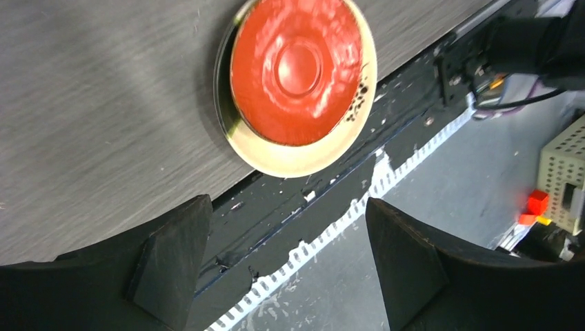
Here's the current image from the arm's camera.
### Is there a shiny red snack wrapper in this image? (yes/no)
no

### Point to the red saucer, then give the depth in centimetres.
(x=296, y=69), 23.0 cm

